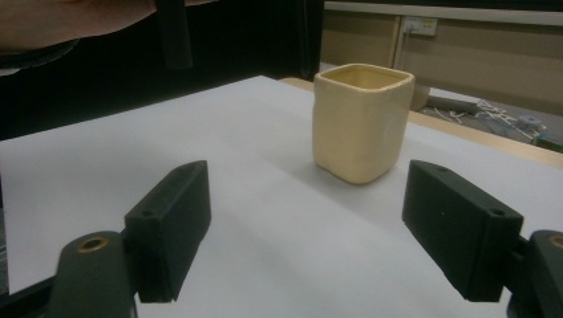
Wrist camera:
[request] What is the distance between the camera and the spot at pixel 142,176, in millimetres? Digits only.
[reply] 350
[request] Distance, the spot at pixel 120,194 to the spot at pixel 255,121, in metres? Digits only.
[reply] 0.230
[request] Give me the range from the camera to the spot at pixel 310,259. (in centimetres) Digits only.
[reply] 24.5
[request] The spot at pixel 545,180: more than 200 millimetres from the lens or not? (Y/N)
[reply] Y
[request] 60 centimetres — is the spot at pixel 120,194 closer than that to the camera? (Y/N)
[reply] Y
